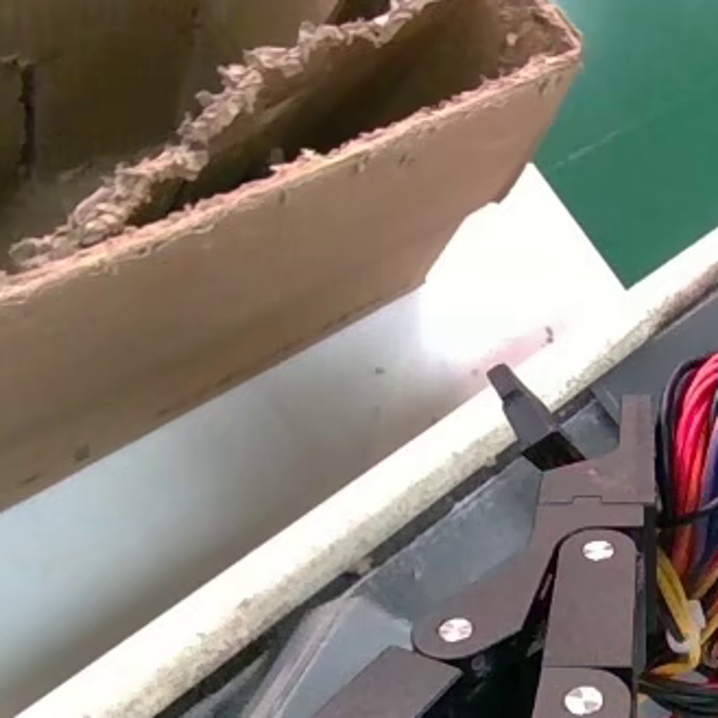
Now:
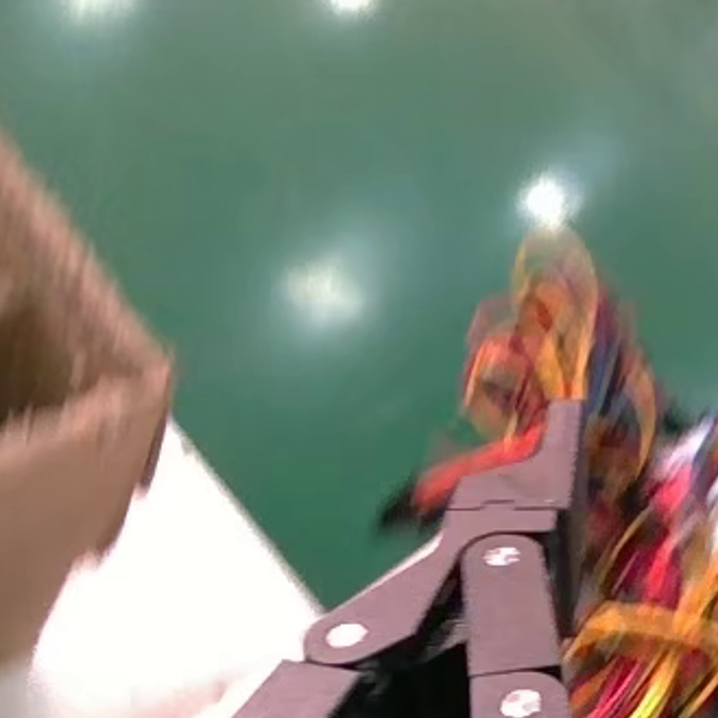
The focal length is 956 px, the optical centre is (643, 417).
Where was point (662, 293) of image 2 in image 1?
out of view
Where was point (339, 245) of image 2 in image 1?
out of view
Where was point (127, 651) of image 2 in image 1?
[484, 297]
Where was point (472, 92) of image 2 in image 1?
out of view
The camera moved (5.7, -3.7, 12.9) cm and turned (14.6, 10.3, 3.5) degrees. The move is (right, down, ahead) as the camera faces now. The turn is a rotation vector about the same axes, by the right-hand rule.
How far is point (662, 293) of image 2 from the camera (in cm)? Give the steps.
Same point in image 1: out of view, so can't triangulate
Depth ≈ 229.0 cm
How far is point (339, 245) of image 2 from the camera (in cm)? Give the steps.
Same point in image 1: out of view, so can't triangulate
Depth ≈ 177.4 cm
